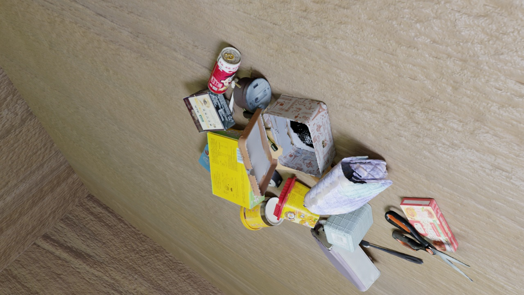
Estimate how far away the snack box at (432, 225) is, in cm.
86.3
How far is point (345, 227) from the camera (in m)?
0.946
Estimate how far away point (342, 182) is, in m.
0.826
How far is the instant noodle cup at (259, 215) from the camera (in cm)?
126.3
